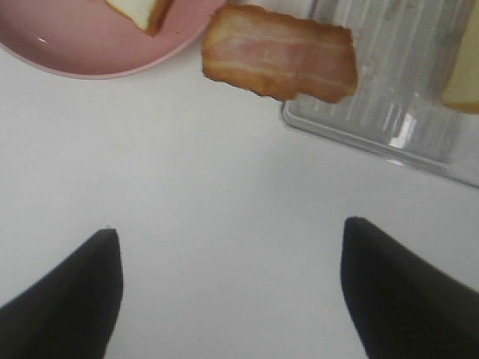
From the camera's view, relative to the plate at (71, 35), the bread slice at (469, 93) is on the right.
Horizontal side of the orange crust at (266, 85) where the fingertips appear: left
Along the image's vertical axis, the plate at (71, 35) is displaced from the bread slice in this direction: up.
